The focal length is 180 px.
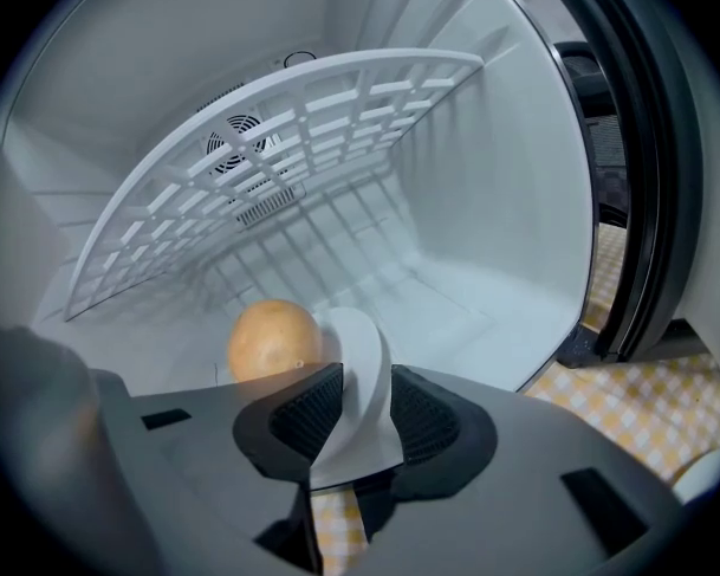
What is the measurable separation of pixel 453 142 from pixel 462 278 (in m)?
0.130

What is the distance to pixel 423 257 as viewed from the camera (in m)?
0.243

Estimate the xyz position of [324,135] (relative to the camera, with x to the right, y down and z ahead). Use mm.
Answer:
(-25, -104, 97)

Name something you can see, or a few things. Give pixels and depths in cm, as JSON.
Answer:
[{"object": "food", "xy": [274, 341], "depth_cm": 10.8}]

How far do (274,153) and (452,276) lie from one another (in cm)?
20.1

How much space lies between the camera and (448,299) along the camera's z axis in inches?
6.39

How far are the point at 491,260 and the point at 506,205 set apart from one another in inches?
2.21

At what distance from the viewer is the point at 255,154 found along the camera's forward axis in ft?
0.271

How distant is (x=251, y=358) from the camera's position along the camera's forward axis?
0.107m

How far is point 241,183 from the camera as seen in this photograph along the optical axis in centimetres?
11.5

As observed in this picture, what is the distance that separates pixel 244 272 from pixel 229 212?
95 mm

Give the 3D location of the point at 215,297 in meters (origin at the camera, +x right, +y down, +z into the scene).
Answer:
(-0.213, 0.016, 0.224)

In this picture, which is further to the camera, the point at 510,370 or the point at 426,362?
the point at 426,362

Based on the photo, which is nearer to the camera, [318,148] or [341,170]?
[318,148]

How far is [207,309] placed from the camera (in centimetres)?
22.5

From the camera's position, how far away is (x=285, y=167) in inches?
4.82

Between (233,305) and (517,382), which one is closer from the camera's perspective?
(517,382)

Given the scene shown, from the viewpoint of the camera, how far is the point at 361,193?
217mm
